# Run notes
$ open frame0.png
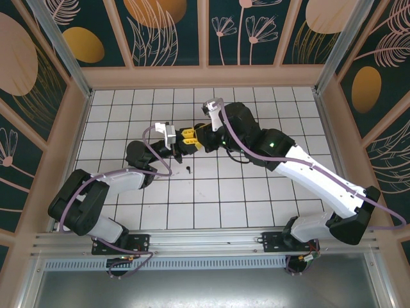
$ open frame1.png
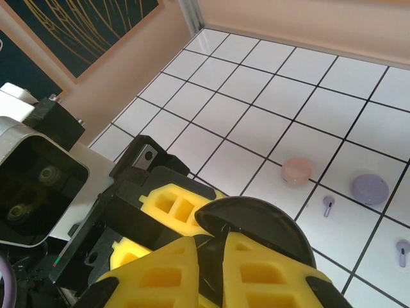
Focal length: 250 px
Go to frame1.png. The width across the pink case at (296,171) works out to 1.9 inches.
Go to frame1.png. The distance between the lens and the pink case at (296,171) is 16.9 inches.
